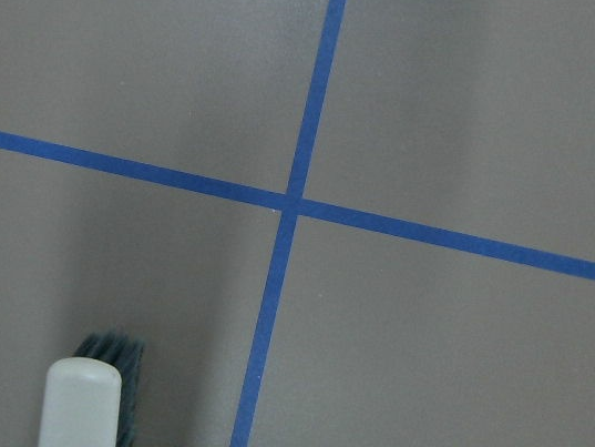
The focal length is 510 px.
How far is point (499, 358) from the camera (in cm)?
29.4
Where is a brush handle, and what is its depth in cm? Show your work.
Position in the image: (81, 399)
Opposite edges: (44, 400), (118, 407)
Size in pixels = sqrt((118 - 44)^2 + (407 - 400)^2) = 74 px
Actual size ≈ 3.6 cm
Distance = focal length * actual size / size in pixels = 510 * 3.6 / 74 = 24.8 cm
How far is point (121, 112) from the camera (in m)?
0.310
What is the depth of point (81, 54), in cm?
31.3
